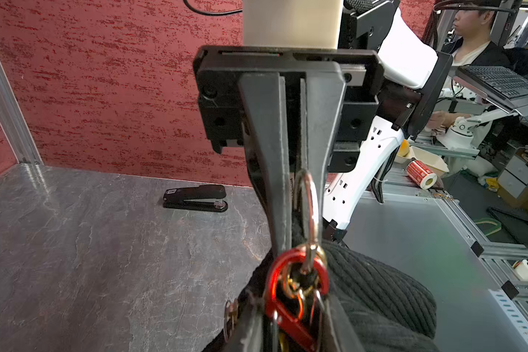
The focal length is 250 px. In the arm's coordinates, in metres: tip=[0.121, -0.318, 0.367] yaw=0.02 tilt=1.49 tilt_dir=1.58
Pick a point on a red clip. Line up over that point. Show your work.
Red clip: at (292, 320)
Going straight down, the gripper lands at: (292, 308)
Gap right in the image: about -0.002 m
Gap up in the image: about -0.010 m
Image right, in the arm's axes = (cos(yaw), sin(yaw)) = (cos(0.02), sin(0.02)) = (1.000, 0.020)
Image up, in the arm's axes = (-sin(yaw), cos(yaw)) = (-0.020, 1.000)
Move = gap right * image right + gap up * image up = -0.002 * (1.000, 0.020) + (-0.010) * (-0.020, 1.000) = (-0.002, -0.010) m
Target = tip + move = (0.121, -0.318) + (-0.002, -0.010) = (0.119, -0.328) m
Distance to move = sqrt((-0.002)^2 + (-0.010)^2) = 0.010 m
Already lined up (within 0.02 m)? 0.010 < 0.02, so yes
